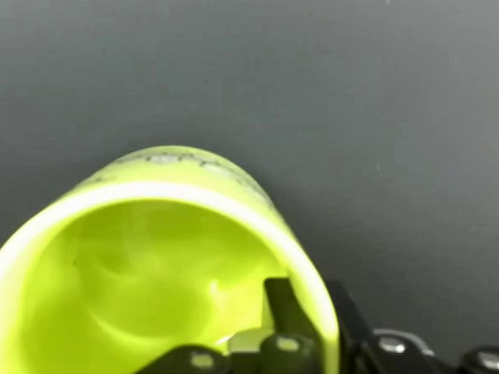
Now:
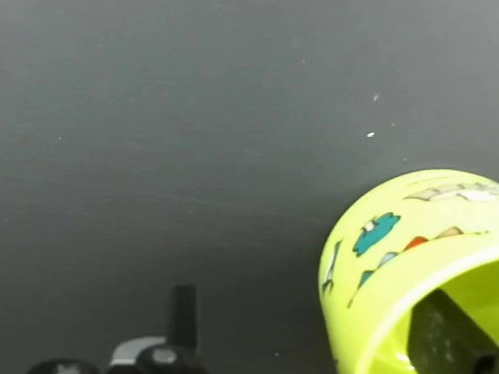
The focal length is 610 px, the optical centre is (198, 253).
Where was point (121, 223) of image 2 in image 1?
hidden
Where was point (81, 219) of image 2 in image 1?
hidden
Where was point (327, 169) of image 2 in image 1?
hidden
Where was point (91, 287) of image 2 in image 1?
out of view
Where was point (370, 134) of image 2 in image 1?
hidden
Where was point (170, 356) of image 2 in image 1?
on the gripper
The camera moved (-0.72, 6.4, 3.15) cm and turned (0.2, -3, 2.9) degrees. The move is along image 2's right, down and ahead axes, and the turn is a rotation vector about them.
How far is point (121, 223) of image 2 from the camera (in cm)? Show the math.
Same point in image 1: hidden, so can't triangulate
Depth by eye ≈ 24.3 cm
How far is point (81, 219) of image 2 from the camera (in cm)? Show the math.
Same point in image 1: hidden, so can't triangulate
Depth by eye ≈ 24.4 cm
